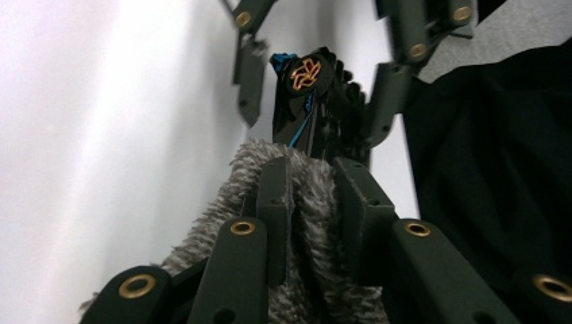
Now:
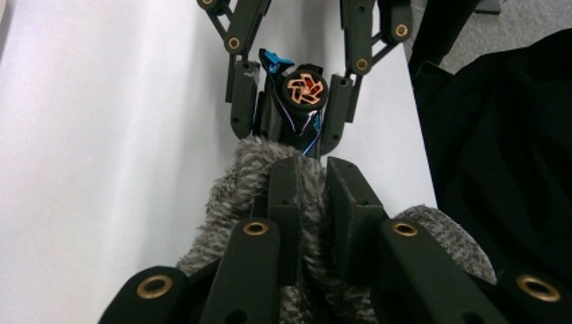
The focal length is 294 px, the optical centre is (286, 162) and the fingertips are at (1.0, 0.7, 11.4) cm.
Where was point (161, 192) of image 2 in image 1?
[139, 174]
